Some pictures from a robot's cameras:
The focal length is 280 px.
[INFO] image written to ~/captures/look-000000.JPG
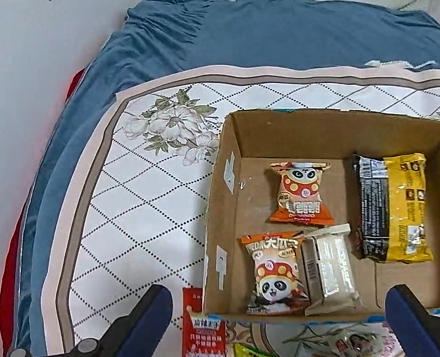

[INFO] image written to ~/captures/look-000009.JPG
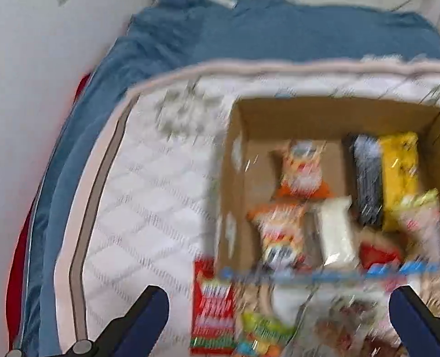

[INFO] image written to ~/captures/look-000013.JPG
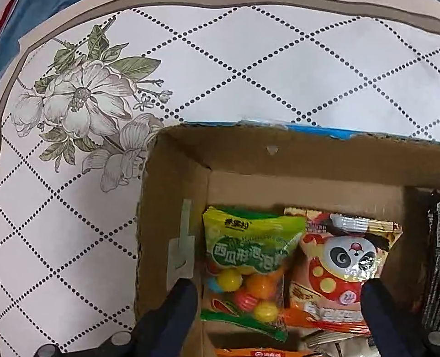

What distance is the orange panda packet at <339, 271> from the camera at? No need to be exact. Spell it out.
Sixteen centimetres.
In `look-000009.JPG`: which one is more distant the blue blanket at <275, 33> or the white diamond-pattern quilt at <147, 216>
The blue blanket.
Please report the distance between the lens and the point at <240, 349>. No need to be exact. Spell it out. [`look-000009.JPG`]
Thirty-one centimetres.
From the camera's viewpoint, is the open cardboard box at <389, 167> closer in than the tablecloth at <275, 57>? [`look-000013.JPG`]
Yep.
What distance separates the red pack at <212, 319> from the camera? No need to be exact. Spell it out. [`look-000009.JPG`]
Thirty-three centimetres.
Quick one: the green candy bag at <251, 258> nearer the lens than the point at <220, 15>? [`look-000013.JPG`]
Yep.
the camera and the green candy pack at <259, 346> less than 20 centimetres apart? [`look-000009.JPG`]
Nope.
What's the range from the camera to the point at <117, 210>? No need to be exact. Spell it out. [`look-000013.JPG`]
Twenty-one centimetres.
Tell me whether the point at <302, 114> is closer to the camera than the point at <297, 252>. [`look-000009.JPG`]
Nope.
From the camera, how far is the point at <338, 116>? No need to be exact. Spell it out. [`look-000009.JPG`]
Thirty-nine centimetres.
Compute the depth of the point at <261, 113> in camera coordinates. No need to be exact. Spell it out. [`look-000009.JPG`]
Forty-two centimetres.
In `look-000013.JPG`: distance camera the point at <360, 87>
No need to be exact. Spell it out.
Nineteen centimetres.
